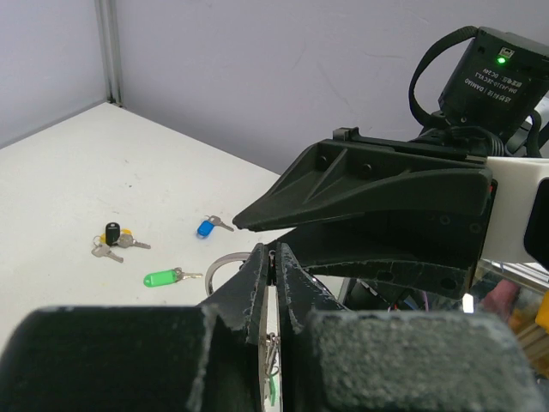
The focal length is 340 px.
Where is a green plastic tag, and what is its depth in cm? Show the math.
Position in the image: (155, 279)
Edges: (143, 281), (176, 276)
Span in pixels = √((176 - 143)² + (281 - 276)²) = 33 px
True span ≈ 4.9 cm
Depth = focal length × true span / span in pixels = 340 × 4.9 / 33 = 50.5 cm
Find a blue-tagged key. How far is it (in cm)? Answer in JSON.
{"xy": [207, 227], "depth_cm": 60.7}
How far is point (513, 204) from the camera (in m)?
0.17
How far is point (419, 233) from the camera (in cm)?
19.2
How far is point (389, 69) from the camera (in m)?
0.61
